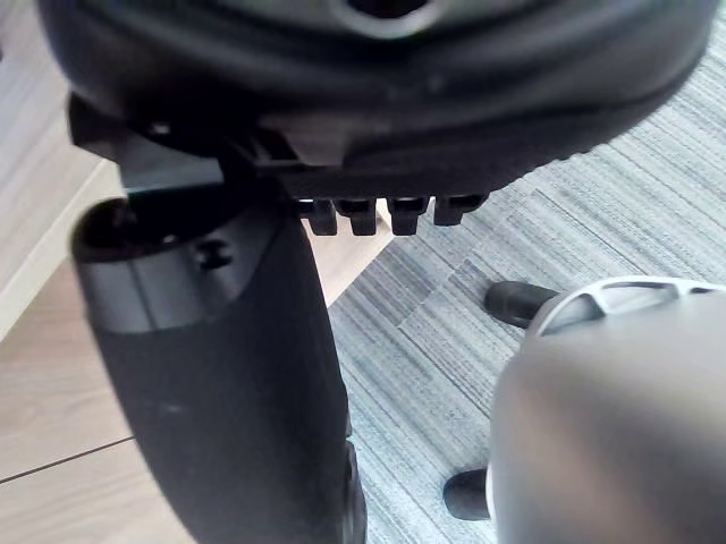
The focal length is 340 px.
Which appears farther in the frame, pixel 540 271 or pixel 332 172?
pixel 540 271

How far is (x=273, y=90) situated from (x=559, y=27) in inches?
1.46

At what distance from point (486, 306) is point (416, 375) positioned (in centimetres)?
16.2

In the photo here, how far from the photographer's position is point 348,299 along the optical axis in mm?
614

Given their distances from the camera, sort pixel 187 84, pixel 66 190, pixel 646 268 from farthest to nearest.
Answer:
pixel 646 268 > pixel 66 190 > pixel 187 84

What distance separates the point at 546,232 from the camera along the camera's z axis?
54.8 cm

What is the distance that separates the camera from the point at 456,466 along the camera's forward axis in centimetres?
54.4

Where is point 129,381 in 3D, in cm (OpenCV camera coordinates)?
(-3.3, 1.4, 4.6)

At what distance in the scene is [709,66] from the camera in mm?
514

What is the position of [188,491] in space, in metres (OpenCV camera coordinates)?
(-0.028, 0.033, 0.053)

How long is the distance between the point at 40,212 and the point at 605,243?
640mm

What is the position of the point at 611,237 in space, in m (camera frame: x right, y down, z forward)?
(0.371, -0.063, 0.524)

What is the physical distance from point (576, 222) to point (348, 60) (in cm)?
59.7

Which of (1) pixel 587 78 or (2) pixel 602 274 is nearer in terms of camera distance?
(1) pixel 587 78

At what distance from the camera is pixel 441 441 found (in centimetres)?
55.3

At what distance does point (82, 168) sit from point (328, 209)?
0.480ft

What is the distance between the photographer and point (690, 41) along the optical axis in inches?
1.84

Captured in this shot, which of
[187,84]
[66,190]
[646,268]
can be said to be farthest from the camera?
[646,268]

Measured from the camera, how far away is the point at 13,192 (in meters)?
0.180

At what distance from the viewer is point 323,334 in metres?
0.065

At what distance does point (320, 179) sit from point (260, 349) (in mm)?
33

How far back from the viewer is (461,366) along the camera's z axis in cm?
55.7

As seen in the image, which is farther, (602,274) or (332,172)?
(602,274)
